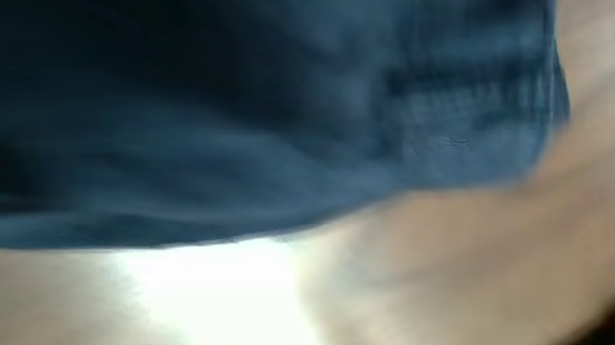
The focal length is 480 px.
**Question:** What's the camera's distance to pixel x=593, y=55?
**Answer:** 0.226 metres.

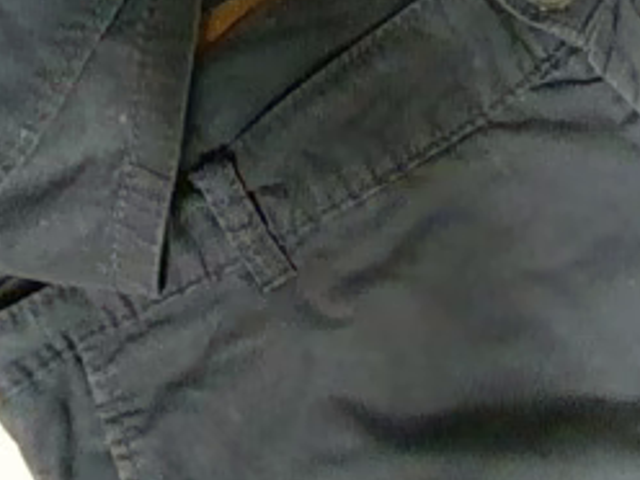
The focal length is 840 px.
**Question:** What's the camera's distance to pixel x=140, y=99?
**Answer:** 0.190 metres.

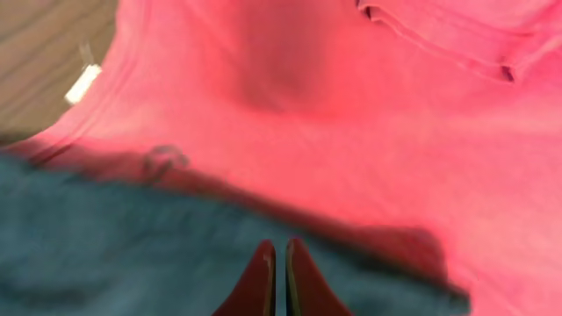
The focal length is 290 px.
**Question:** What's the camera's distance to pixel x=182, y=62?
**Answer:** 0.193 metres.

